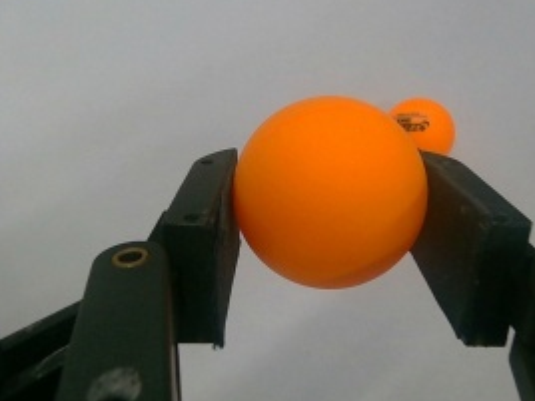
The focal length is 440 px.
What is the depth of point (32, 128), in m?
0.240
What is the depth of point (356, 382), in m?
0.195
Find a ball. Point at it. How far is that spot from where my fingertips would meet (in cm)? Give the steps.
Where the fingertips would meet: at (318, 187), depth ≈ 11.2 cm
Ball: at (424, 118), depth ≈ 22.7 cm
Forward = object depth − fingertip depth = 22.7 − 11.2 = 11.5 cm
Right of the fingertips ≈ 6.6 cm
Down from the fingertips ≈ -3.4 cm
Distance = √(forward² + right² + down²) = √(11.5² + 6.6² + (-3.4)²) = 13.7 cm
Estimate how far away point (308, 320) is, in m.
0.206
